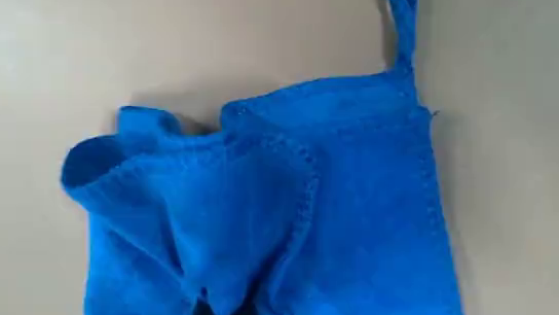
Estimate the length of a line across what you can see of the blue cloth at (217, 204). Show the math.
Physical span ≈ 13.4 cm
Endpoints: (90, 224), (434, 172)
Span in the image = √((434 − 90)² + (224 − 172)²) = 348 px
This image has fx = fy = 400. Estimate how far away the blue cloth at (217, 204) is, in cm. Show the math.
Distance from the camera = focal length × physical span / span in the image = 400 × 13.4 / 348 = 15.4 cm
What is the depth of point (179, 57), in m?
0.151
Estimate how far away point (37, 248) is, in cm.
17.6
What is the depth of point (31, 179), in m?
0.173
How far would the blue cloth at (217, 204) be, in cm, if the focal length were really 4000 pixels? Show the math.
Distance from the camera = focal length × physical span / span in the image = 4000 × 13.4 / 348 = 154.0 cm
